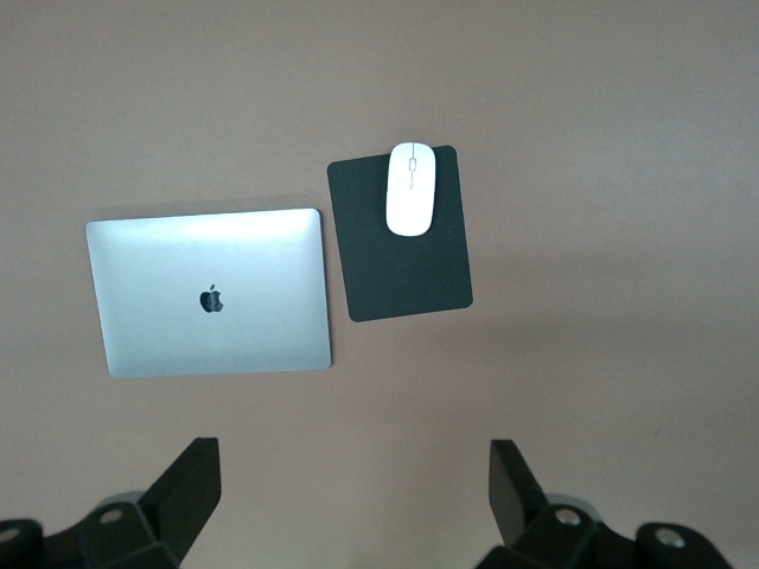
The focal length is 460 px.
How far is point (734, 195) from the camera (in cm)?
58.2
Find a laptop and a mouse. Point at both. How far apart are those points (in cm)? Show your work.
Laptop: at (219, 293), depth ≈ 60.1 cm
Mouse: at (409, 206), depth ≈ 55.9 cm
Gap in the image plane ≈ 26.8 cm
Depth gap = 60.1 - 55.9 = 4.2 cm
Distance = √(gap in the image plane² + depth gap²) = √(26.8² + 4.2²) = 27.1 cm
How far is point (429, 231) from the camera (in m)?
0.593
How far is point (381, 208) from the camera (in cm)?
58.9
